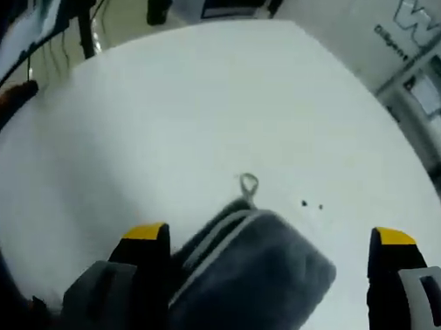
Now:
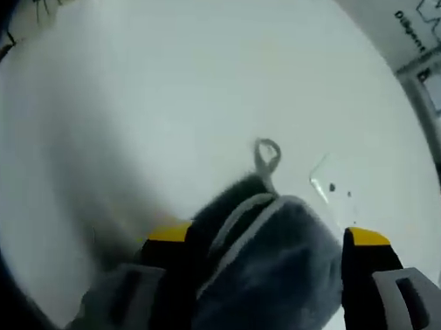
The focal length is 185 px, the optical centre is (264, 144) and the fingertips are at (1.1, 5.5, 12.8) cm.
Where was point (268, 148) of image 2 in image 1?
[249, 179]
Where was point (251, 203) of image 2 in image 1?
[230, 219]
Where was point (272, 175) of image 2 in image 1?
[253, 197]
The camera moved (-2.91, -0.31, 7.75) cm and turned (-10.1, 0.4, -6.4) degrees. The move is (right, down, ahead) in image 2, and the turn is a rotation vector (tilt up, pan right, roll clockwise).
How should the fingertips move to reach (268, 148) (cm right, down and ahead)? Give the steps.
Match in image 1: (249, 179)
Lens distortion: small
Without the rotation = (249, 179) rotated by (10.1, -0.4, 6.4) degrees = (246, 144)
Parallax in x = 246 − 268 = -22 px
Pixels from centre = 246 − 264 = -18 px
Depth = (focal length × move right − pixels from centre × move ahead) ÷ parallax = (185 × (-2.91) − (-18) × 7.75) ÷ (-22) = (-538.35 − (-139.5)) ÷ (-22) = -398.85 ÷ (-22) = 18.1 cm
Right of the camera = (x − centre x) × depth ÷ focal length = (268 − 264) × 18.1 ÷ 185 = 0.4 cm
Down from the camera = (y − centre y) × depth ÷ focal length = (148 − 144) × 18.1 ÷ 185 = 0.4 cm
Offset = (right, down, depth) − fingertips = (0.4, 0.4, 18.1) − (1.1, 5.5, 12.8) = (-0.7, -5.1, 5.3) cm
Between the fingers? no
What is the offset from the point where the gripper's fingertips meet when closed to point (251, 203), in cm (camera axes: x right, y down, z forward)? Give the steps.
Match in image 1: (230, 219)
Lens distortion: too large to triangulate
Estimated depth ≈ 13.6 cm
Right of the camera ≈ -0.9 cm
Down from the camera ≈ 4.5 cm
Offset = (right, down, depth) − fingertips = (-0.9, 4.5, 13.6) − (1.1, 5.5, 12.8) = (-2.0, -1.0, 0.8) cm
Between the fingers? maybe
